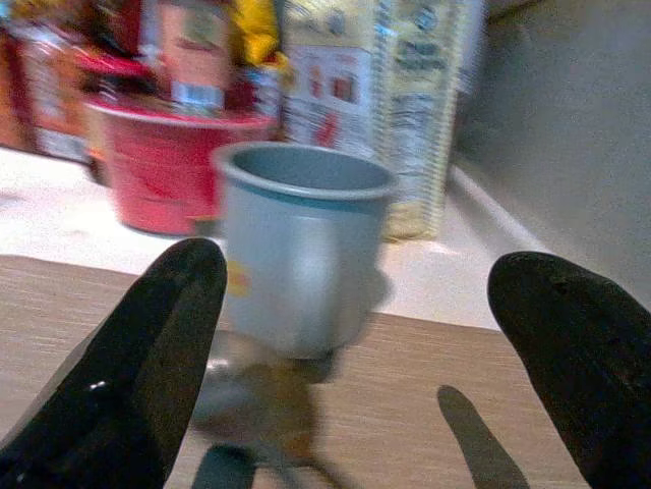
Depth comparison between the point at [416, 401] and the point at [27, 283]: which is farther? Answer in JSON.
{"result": "point at [27, 283]"}
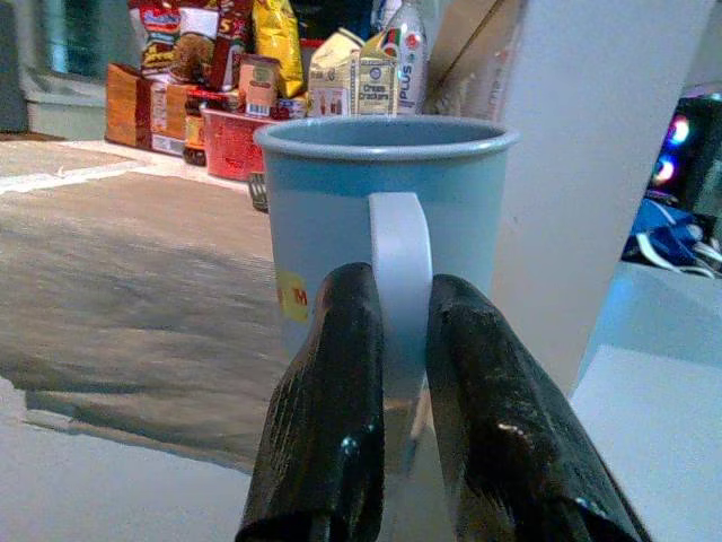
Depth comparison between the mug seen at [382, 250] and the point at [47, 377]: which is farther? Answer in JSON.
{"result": "point at [47, 377]"}
